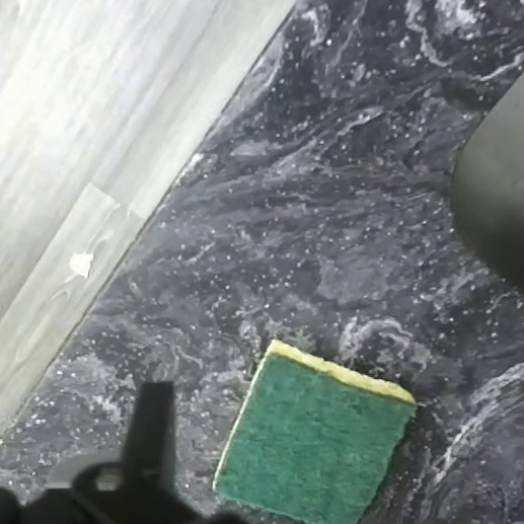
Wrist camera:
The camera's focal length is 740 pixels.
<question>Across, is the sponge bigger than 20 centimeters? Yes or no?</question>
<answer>No</answer>
